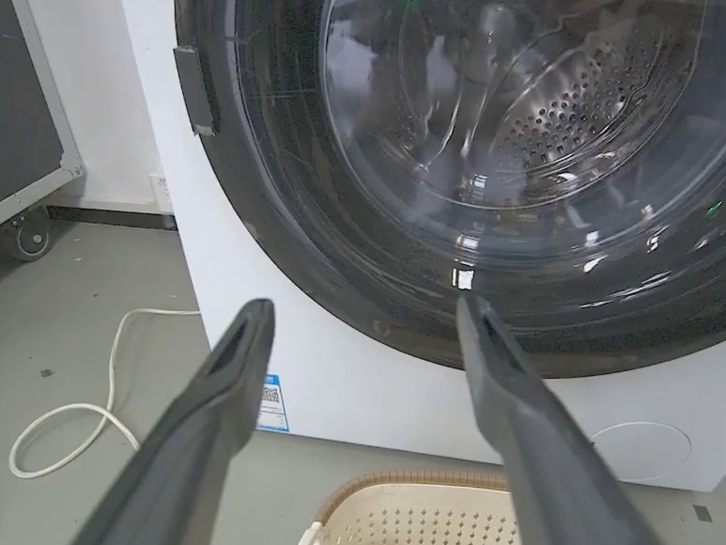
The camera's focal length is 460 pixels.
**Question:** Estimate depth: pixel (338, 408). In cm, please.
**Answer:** 55.3 centimetres.

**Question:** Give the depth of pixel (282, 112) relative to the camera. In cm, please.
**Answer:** 35.2 centimetres.

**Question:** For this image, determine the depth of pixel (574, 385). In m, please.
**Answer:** 0.458 metres.

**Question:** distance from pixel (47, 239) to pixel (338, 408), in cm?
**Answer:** 93.5 centimetres.

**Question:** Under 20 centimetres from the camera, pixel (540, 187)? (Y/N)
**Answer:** N.

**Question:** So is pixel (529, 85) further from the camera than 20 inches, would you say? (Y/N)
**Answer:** N.

